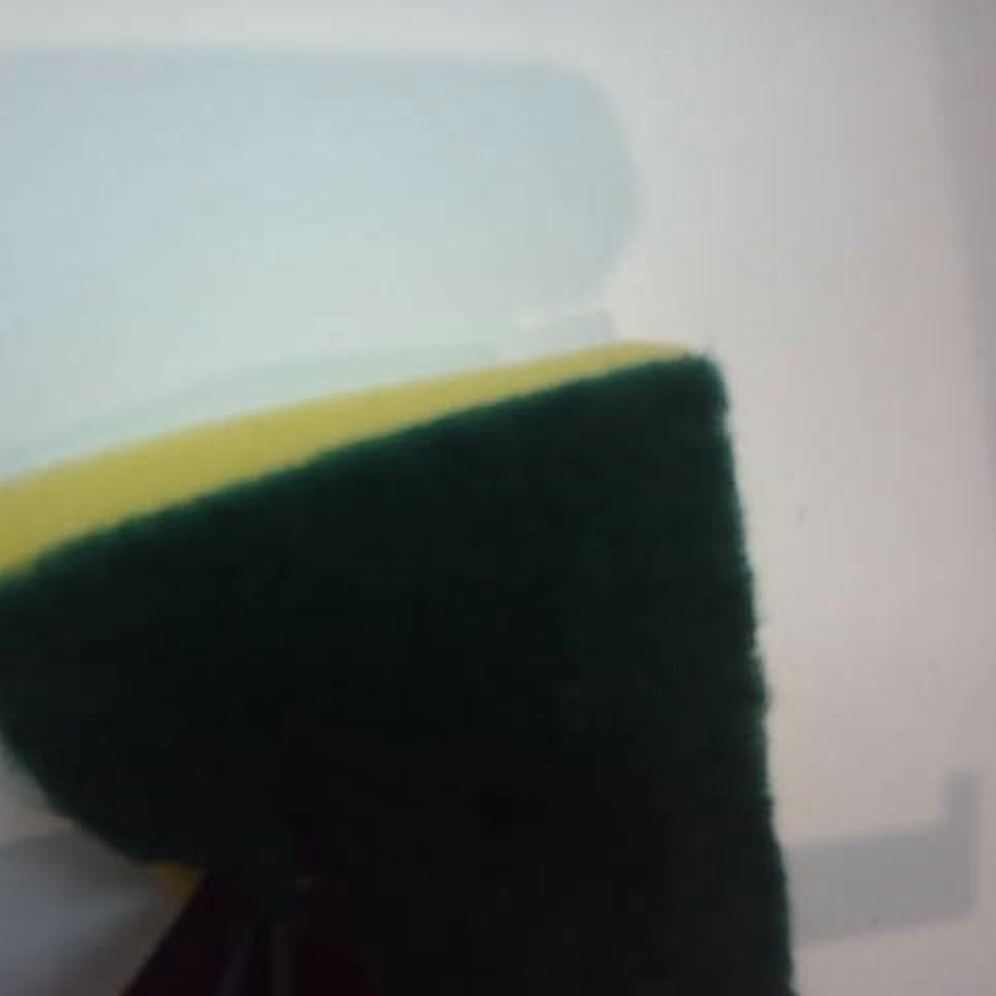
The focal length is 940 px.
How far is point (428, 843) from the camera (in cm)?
9.1
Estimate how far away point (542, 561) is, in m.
0.089
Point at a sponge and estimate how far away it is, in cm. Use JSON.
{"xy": [409, 644], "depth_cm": 8.6}
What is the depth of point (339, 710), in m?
0.086
